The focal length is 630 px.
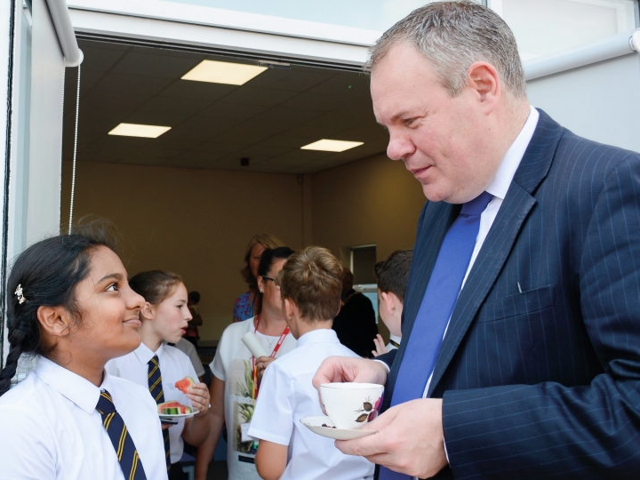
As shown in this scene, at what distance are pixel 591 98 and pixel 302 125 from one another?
20.7 ft

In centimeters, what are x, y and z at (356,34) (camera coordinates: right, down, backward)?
(16, -93, -285)

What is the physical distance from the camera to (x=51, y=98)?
2091 millimetres

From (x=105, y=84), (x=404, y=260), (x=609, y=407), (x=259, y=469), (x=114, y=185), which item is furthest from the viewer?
(x=114, y=185)

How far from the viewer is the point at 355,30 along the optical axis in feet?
9.34

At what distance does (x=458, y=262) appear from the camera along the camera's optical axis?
3.94 ft

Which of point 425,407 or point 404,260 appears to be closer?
point 425,407

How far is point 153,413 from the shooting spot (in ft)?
5.50

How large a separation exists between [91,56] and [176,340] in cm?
385

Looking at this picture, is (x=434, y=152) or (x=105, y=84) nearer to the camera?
(x=434, y=152)

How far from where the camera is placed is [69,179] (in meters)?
9.66

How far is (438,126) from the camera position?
109 centimetres

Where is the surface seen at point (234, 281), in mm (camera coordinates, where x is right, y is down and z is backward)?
(-1574, 758, -11516)

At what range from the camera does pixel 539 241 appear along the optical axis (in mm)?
983

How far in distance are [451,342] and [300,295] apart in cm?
136

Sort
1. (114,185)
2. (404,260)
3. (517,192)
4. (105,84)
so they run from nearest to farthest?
(517,192), (404,260), (105,84), (114,185)

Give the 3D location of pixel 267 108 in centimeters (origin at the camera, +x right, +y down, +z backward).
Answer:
(-64, -159, -762)

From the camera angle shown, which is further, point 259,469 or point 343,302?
point 343,302

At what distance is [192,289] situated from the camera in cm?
1119

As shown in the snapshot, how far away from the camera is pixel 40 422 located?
1335 millimetres

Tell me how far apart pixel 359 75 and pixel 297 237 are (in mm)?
6379

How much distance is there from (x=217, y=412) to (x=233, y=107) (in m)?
5.16

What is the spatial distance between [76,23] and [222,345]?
159 centimetres
